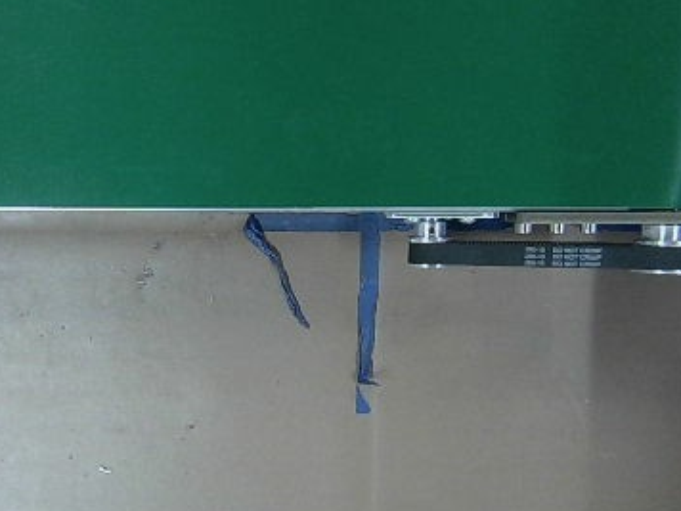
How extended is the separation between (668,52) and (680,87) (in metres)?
0.015

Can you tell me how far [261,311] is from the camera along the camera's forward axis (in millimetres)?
466

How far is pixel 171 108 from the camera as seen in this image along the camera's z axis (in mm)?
388

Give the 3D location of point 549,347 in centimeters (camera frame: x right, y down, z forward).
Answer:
(10.9, 4.8, 47.4)

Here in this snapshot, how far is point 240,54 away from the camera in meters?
0.388

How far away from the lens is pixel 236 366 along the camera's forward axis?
0.468m

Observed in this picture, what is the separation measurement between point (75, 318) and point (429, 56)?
22.5 centimetres

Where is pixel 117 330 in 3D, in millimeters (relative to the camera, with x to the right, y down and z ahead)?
(-118, 39, 463)

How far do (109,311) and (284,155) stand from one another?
141 mm

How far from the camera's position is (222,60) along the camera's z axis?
38.8 centimetres

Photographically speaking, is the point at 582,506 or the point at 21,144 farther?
the point at 582,506

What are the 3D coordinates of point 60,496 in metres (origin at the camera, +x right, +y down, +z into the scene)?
(-0.152, 0.131, 0.468)

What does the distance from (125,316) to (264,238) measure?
3.35 inches

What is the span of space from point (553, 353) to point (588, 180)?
114mm

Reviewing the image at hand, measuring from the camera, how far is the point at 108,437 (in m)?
0.467

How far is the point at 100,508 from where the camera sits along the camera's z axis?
1.541ft

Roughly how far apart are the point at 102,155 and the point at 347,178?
4.24 inches

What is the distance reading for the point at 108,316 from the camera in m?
0.462

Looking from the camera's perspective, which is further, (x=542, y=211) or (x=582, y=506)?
(x=582, y=506)

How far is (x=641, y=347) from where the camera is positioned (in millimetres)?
476

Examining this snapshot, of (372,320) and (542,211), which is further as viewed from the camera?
(372,320)
